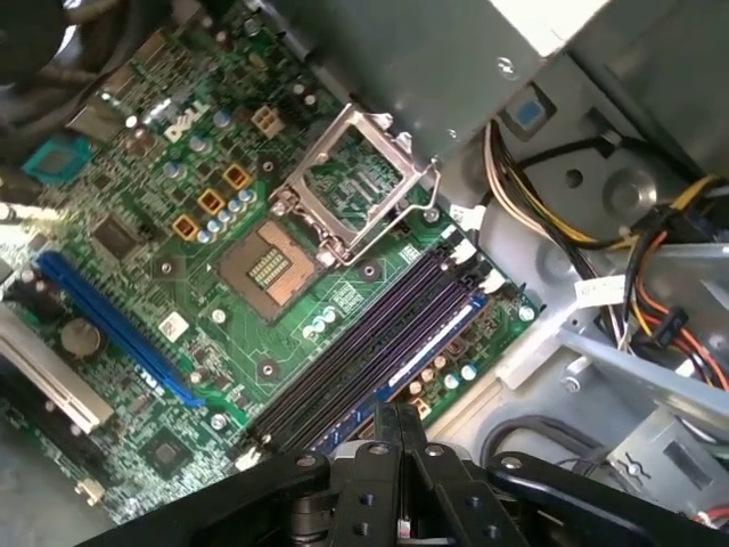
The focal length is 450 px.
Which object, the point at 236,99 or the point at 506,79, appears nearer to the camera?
the point at 506,79

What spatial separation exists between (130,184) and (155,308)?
0.066 meters

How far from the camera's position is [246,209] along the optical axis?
23.1 centimetres

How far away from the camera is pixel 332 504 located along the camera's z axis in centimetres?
10.3

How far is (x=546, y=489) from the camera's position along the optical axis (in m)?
0.095

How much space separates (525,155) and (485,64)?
0.470 feet

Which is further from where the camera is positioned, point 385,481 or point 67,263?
point 67,263

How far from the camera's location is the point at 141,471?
0.240 meters

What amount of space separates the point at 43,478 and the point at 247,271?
152 mm

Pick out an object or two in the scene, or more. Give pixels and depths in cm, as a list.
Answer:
- ram [401, 372]: 21.5 cm
- open processor socket [275, 266]: 23.3 cm

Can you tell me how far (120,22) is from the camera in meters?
0.164

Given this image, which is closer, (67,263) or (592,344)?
(592,344)

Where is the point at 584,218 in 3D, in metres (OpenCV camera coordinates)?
(0.119, -0.033, 0.243)

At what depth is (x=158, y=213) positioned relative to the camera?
0.231m

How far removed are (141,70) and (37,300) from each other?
130 mm

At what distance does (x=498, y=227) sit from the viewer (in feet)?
0.796

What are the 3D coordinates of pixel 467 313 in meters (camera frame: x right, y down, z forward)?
(0.047, 0.016, 0.207)

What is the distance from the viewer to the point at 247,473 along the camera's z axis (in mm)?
100
